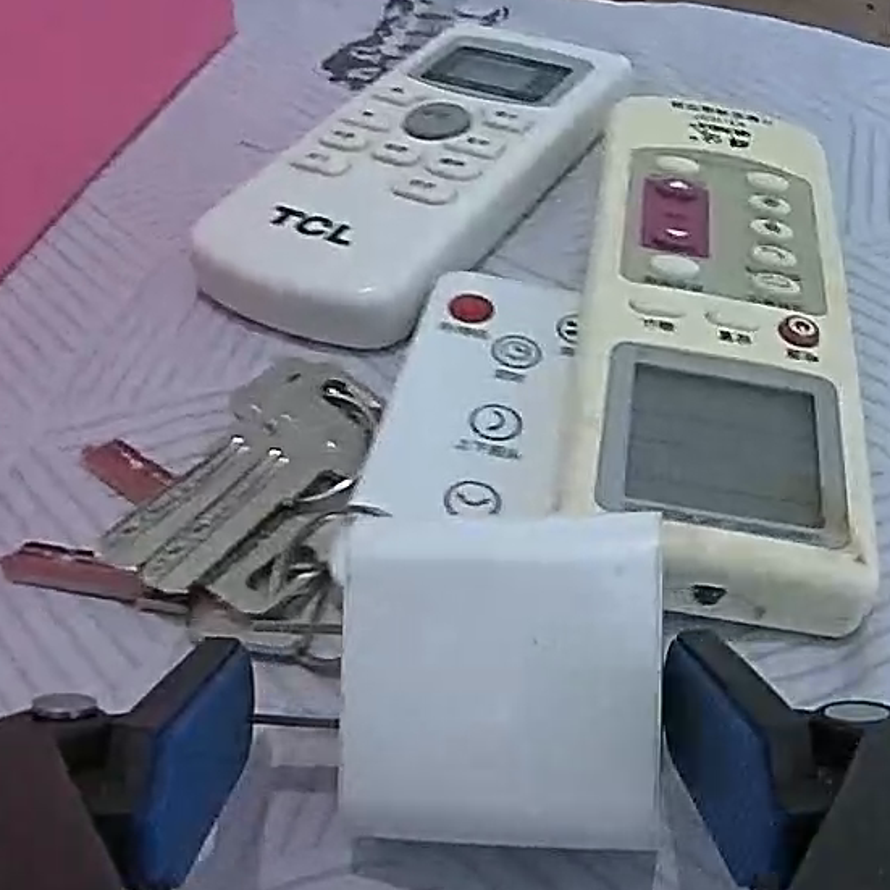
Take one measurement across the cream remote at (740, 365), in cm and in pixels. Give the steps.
Physical span ~ 5.2 cm
Opposite edges: (572, 350), (859, 376)
Apparent span = sqrt((859 - 572)**2 + (376 - 350)**2) = 288 px
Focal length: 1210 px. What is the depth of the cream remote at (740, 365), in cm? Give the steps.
Distance from the camera = focal length * physical span / apparent span = 1210 * 5.2 / 288 = 21.8 cm
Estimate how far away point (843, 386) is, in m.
0.20
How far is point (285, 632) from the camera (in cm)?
19.0
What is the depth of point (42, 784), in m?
0.08
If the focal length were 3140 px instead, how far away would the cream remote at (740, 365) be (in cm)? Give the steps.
Distance from the camera = focal length * physical span / apparent span = 3140 * 5.2 / 288 = 56.7 cm
